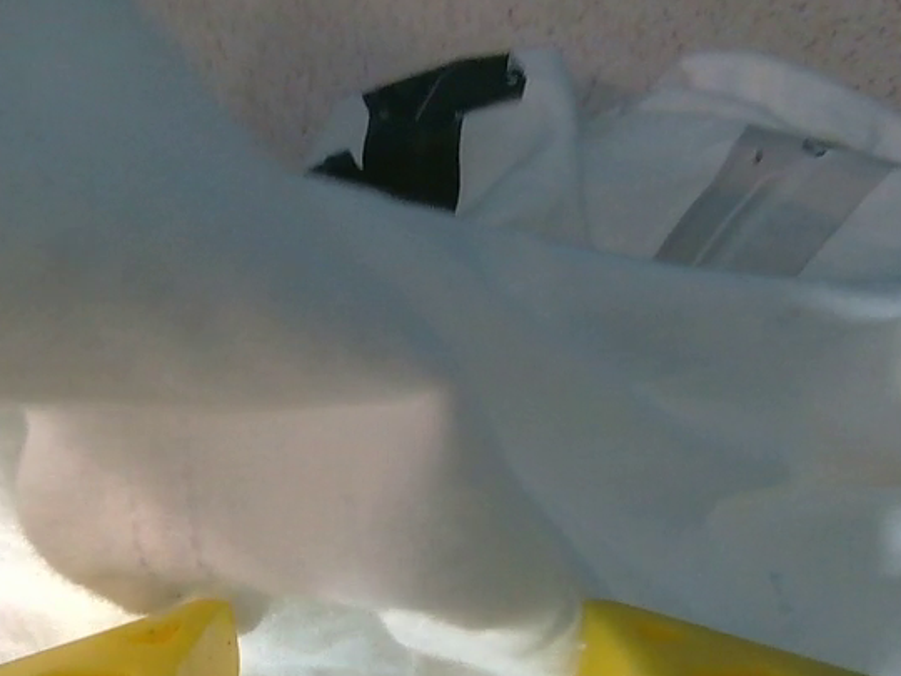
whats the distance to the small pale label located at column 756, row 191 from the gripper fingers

My estimate: 172 millimetres.

